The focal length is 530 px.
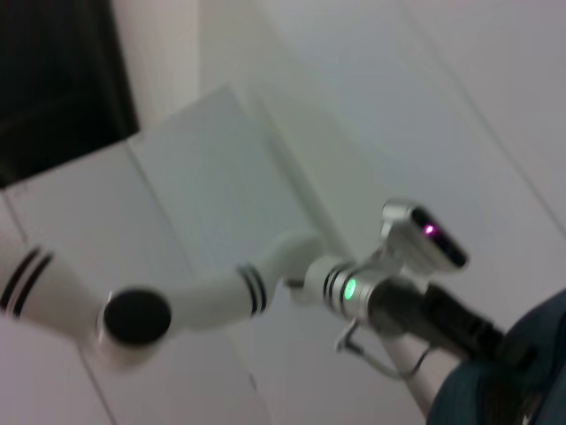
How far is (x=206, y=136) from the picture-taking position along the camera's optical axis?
1646mm

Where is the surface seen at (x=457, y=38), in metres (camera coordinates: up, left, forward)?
(0.246, -0.235, 0.754)

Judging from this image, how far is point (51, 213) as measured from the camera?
158.9cm

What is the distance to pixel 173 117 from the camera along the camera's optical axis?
65.98 inches

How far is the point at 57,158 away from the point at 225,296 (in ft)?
15.748

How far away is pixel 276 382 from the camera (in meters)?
1.495

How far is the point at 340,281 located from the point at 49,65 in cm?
451.3

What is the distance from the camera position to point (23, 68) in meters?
4.282

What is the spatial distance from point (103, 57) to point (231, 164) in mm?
2706

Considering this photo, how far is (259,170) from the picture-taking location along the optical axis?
5.225 ft

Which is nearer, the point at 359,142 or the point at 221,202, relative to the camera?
the point at 359,142

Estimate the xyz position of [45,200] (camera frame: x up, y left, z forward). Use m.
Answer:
(0.042, 0.722, 1.601)

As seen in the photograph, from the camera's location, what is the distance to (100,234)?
157.9 cm

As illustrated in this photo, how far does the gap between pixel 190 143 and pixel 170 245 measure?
320mm

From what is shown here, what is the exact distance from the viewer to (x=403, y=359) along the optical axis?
1.474 m

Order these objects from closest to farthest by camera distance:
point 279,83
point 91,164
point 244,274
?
1. point 244,274
2. point 279,83
3. point 91,164

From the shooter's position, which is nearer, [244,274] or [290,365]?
[244,274]

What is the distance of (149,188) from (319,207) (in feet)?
1.718

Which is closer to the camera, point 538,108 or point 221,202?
point 538,108

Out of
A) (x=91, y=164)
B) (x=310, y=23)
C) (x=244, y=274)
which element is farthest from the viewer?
(x=91, y=164)

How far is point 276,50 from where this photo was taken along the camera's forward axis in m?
1.304

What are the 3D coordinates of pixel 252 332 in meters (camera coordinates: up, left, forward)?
(-0.334, 0.104, 1.517)

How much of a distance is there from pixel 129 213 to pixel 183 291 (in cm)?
113.3
